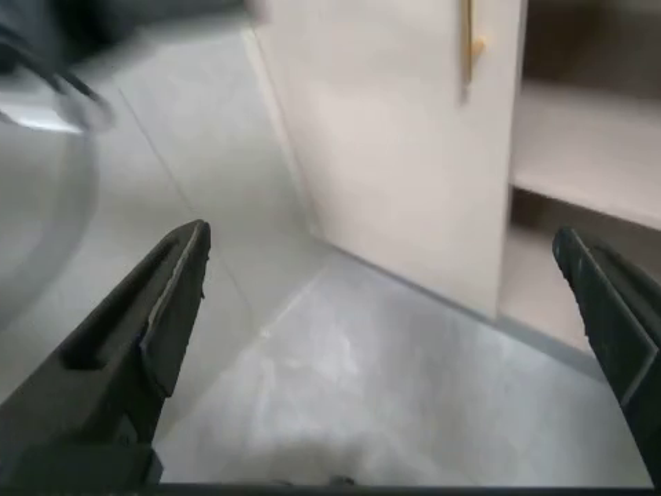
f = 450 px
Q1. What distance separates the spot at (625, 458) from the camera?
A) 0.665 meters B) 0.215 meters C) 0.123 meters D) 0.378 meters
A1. A

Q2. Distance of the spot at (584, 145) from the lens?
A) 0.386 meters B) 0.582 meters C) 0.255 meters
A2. B

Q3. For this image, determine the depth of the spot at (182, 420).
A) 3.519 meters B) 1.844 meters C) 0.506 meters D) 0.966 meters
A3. D

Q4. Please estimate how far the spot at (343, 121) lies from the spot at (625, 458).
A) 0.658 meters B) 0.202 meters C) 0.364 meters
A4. A

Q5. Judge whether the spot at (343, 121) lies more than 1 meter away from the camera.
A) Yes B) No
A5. B

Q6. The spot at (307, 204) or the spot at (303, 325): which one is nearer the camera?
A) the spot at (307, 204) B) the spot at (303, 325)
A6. A

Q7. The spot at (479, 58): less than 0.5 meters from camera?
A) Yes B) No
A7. A

